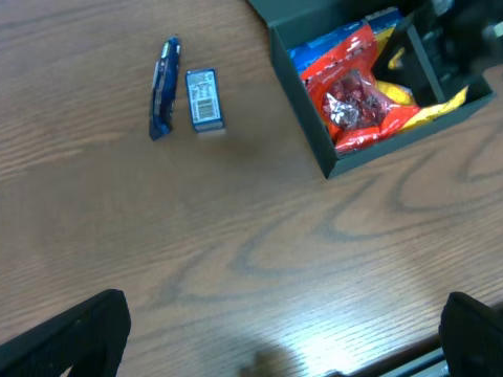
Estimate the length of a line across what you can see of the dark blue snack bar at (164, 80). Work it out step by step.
Real size ≈ 13.7 cm
Endpoints: (157, 138), (170, 38)
Apparent size = √((170 − 157)² + (138 − 38)²) = 101 px
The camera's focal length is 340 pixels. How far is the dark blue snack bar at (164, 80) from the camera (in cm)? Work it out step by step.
Distance = focal length × real size / apparent size = 340 × 13.7 / 101 = 46.1 cm
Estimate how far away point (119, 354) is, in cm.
9.4
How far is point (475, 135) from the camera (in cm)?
44.8
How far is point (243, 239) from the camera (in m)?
0.421
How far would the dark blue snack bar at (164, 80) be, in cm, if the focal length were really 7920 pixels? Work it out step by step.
Distance = focal length × real size / apparent size = 7920 × 13.7 / 101 = 1074.3 cm
